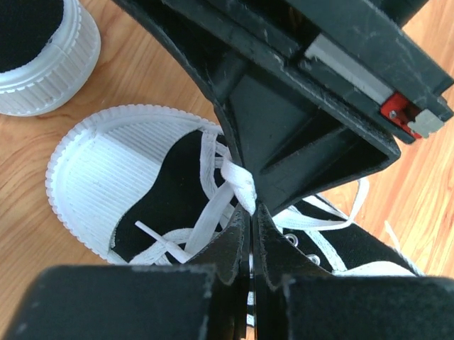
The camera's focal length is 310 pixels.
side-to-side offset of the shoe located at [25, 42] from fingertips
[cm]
9.5 to the left
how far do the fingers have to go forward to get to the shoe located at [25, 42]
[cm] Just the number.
4.2
